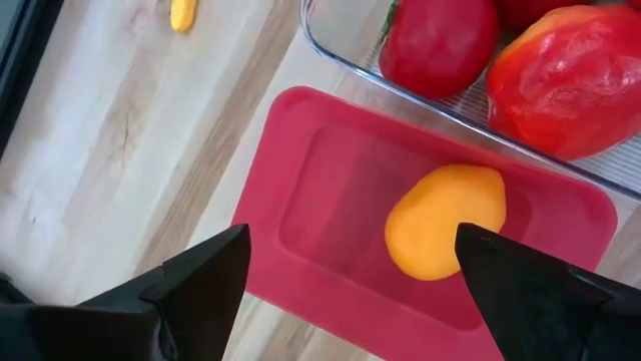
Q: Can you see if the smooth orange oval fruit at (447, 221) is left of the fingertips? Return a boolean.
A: false
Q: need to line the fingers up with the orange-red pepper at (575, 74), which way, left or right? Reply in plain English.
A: From what I can see, right.
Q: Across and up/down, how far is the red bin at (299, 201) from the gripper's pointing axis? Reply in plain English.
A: It's 30 millimetres left and 45 millimetres down in the gripper's frame.
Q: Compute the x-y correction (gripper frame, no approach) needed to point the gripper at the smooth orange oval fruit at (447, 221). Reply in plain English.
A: Go 59 millimetres right and 26 millimetres down.
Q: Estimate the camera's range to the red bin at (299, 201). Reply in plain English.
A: Its depth is about 258 millimetres.
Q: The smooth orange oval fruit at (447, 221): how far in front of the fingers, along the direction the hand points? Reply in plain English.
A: About 68 millimetres.
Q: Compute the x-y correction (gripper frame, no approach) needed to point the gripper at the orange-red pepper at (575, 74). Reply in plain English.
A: Shift 104 millimetres right and 52 millimetres up.
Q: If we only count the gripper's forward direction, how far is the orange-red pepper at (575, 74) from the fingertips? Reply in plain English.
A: Estimated 58 millimetres.
